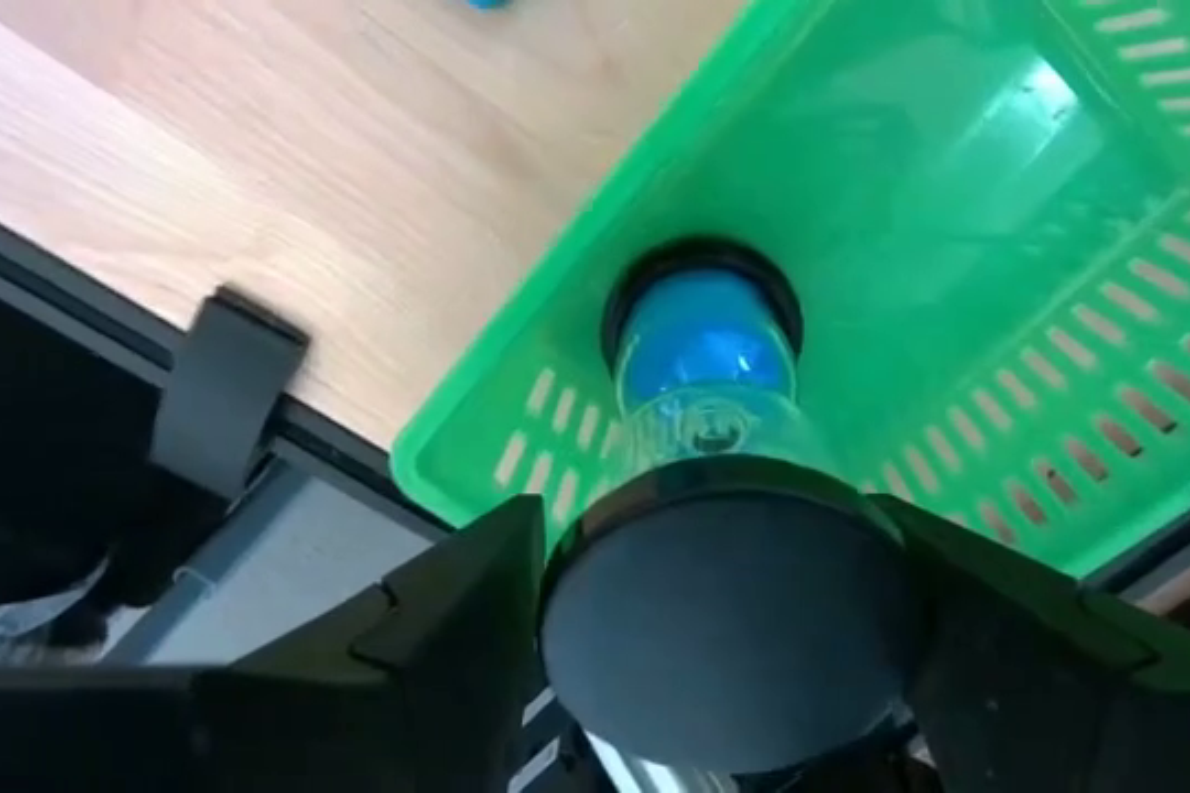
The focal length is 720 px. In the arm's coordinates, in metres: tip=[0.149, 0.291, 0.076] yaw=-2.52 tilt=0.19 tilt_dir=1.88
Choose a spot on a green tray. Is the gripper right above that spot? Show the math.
Green tray: pixel (1158, 265)
Spot straight below the gripper: (699, 520)
Gap right in the image: about 0.102 m
Gap up in the image: about 0.018 m
Image right, in the arm's axes = (cos(yaw), sin(yaw)) = (cos(-2.52), sin(-2.52)) = (-0.813, -0.582)
Image up, in the arm's axes = (-sin(yaw), cos(yaw)) = (0.582, -0.813)
Move = gap right * image right + gap up * image up = 0.102 * (-0.813, -0.582) + 0.018 * (0.582, -0.813) = (-0.072, -0.074) m
Goal = tip + move = (0.149, 0.291) + (-0.072, -0.074) = (0.077, 0.217) m
Length of the move = sqrt((-0.072)^2 + (-0.074)^2) = 0.103 m
Lined up (within 0.02 m)? 0.103 >= 0.02, so no
